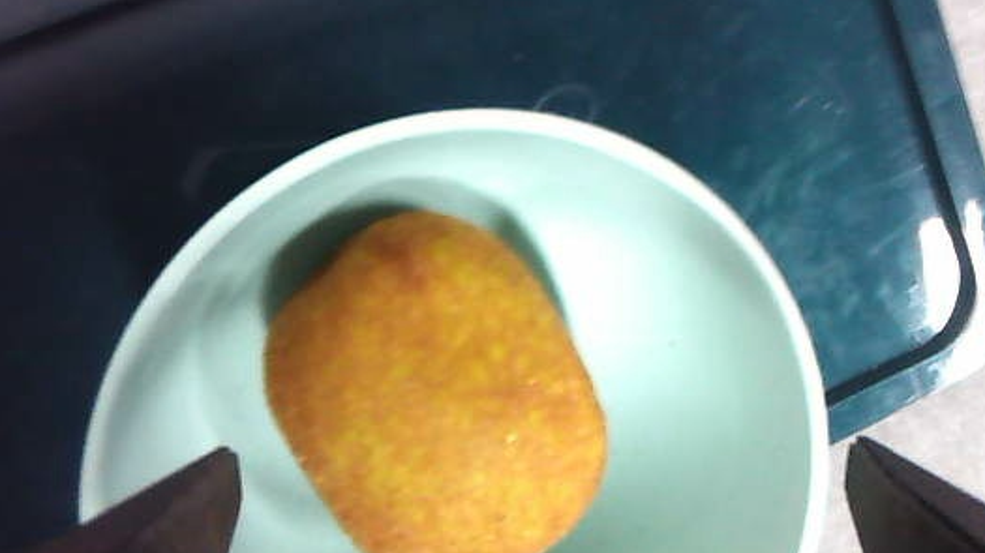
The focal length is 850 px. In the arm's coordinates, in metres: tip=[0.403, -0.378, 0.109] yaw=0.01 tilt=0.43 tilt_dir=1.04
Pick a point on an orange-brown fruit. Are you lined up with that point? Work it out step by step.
Orange-brown fruit: at (436, 398)
Where the gripper would land: (519, 433)
Gap right in the picture: about -0.015 m
Gap up in the picture: about 0.006 m
Picture right, in the arm's axes = (cos(yaw), sin(yaw)) = (cos(0.01), sin(0.01)) = (1.000, 0.010)
Picture up, in the arm's axes = (-sin(yaw), cos(yaw)) = (-0.010, 1.000)
Move = gap right * picture right + gap up * picture up = -0.015 * (1.000, 0.010) + 0.006 * (-0.010, 1.000) = (-0.015, 0.006) m
New position = tip + move = (0.403, -0.378) + (-0.015, 0.006) = (0.388, -0.372) m
Length of the move = sqrt((-0.015)^2 + 0.006^2) = 0.016 m
Lined up (within 0.02 m)? 0.016 < 0.02, so yes
